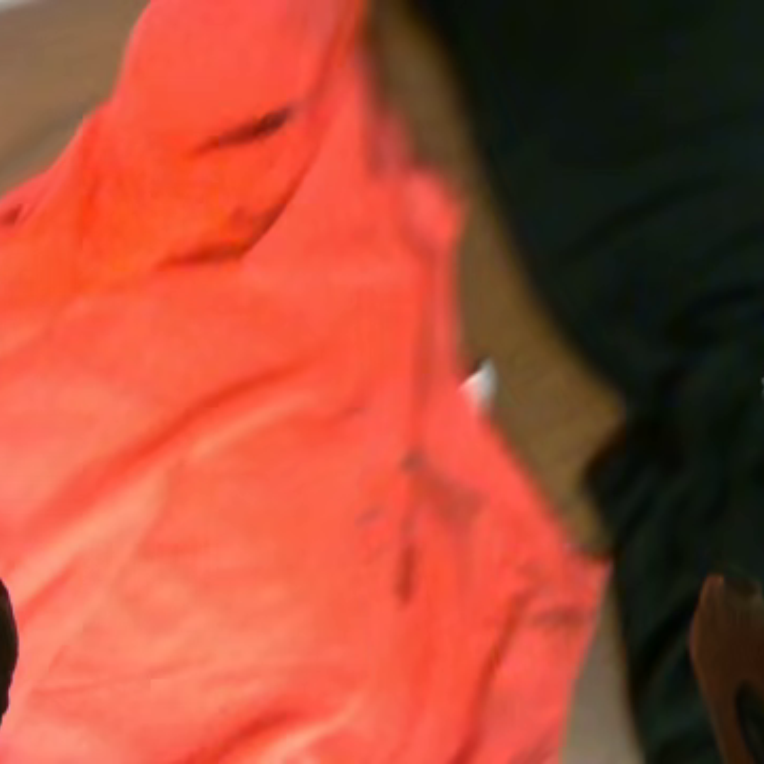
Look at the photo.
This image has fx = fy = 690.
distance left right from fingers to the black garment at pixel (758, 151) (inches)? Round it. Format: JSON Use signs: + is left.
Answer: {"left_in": -8}
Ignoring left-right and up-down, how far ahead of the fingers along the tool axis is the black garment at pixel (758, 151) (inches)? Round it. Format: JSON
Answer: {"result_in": 11}
